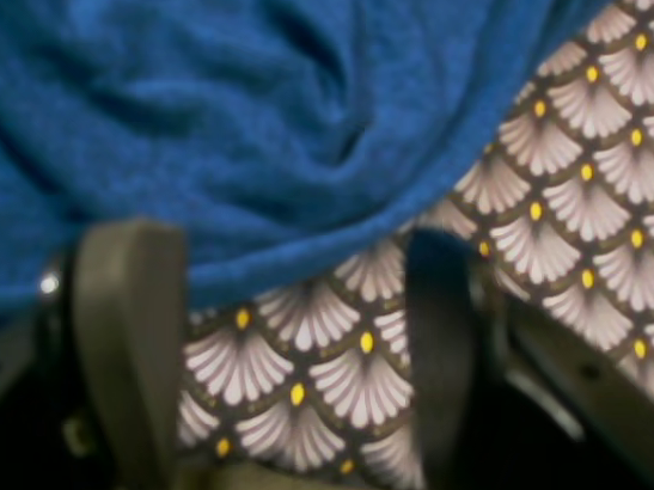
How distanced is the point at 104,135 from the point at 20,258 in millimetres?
43

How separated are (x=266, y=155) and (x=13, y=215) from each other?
0.075 m

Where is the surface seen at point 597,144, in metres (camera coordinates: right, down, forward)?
(0.097, -0.036, 0.249)

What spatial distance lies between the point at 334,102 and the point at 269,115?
0.022m

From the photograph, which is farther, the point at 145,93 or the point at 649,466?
the point at 145,93

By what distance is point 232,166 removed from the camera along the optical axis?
0.657 feet

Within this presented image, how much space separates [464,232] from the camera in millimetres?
223

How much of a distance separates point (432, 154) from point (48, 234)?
0.125 metres

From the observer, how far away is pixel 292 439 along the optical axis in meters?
0.187

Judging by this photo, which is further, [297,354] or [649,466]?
[297,354]

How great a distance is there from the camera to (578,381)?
78 mm

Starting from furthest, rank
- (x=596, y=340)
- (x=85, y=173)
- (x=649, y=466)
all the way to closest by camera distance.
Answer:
(x=596, y=340) → (x=85, y=173) → (x=649, y=466)

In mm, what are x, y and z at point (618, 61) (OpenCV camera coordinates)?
(109, -68, 263)

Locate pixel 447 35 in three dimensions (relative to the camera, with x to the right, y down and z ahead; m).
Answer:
(0.041, -0.072, 0.241)

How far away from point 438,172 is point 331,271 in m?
0.051

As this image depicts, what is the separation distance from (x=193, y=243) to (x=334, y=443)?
0.073 m

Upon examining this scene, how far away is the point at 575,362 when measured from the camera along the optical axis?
8.2 cm

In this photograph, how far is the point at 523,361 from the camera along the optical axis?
83mm

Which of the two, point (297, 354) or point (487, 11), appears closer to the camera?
point (297, 354)

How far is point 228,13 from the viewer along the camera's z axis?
22.0 centimetres

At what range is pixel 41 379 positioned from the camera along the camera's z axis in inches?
3.17

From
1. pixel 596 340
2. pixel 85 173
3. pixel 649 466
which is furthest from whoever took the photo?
pixel 596 340

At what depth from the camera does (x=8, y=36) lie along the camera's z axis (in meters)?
0.189
